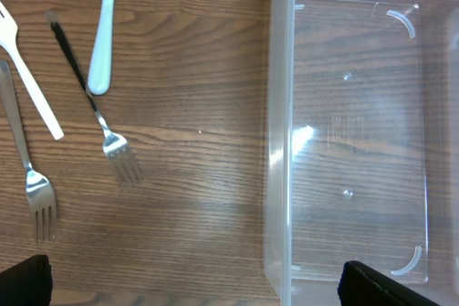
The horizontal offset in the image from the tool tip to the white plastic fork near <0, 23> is 8 inches to the left.
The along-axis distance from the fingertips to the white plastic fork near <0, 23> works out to 10 inches.
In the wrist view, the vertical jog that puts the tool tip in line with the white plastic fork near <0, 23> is 3 inches up.
